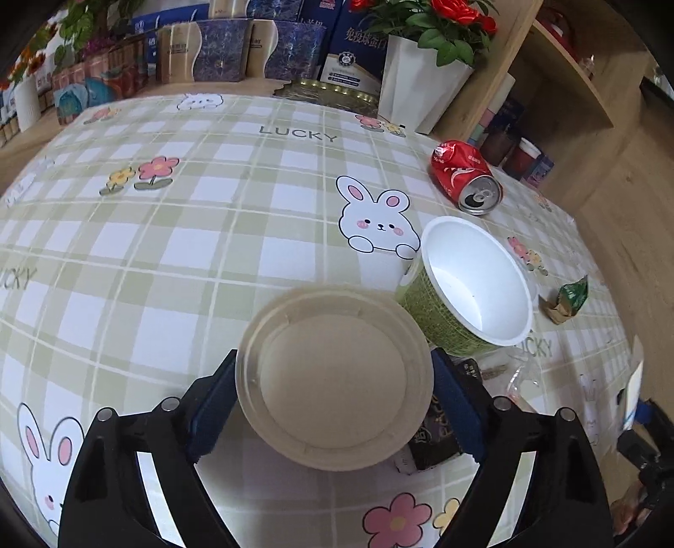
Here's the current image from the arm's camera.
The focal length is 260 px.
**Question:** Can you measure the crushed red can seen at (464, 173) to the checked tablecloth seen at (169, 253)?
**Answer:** That's roughly 10.9 in.

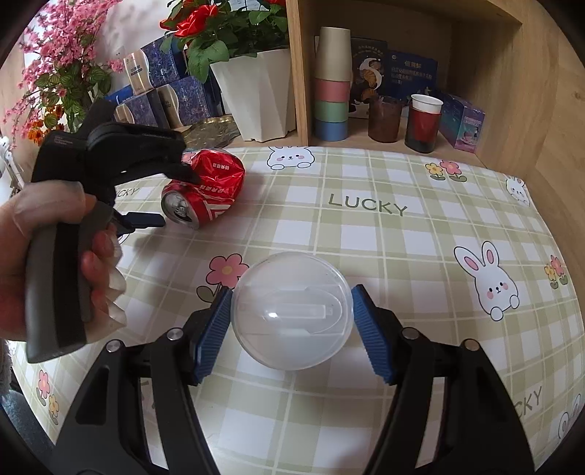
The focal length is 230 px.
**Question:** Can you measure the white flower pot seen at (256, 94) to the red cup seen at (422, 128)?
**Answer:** That's roughly 12.5 in.

